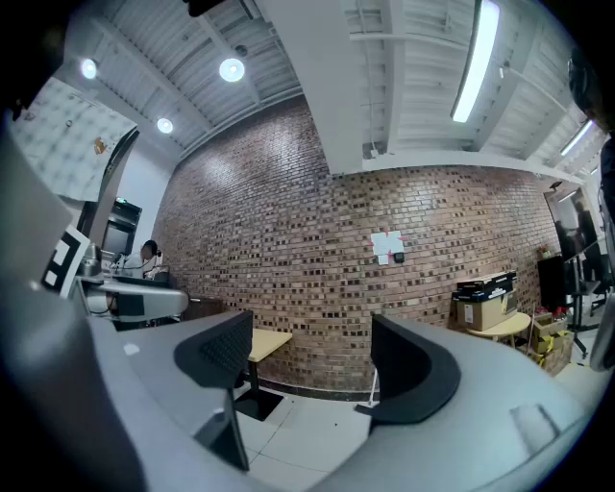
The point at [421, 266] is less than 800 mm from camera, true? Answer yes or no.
no
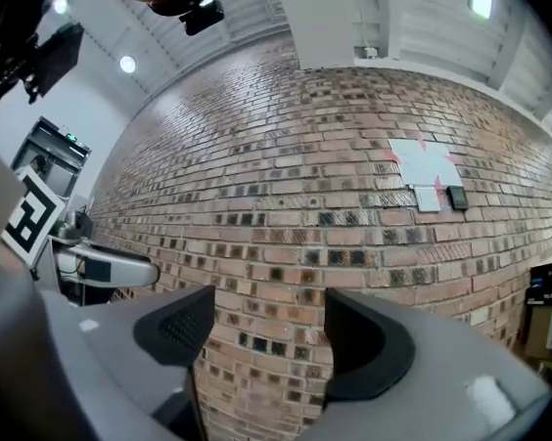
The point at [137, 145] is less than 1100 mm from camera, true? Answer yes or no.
no
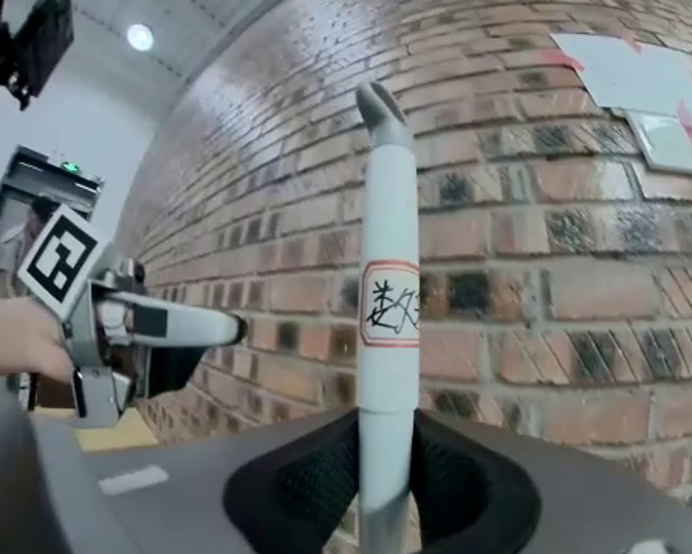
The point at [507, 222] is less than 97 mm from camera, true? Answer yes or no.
no
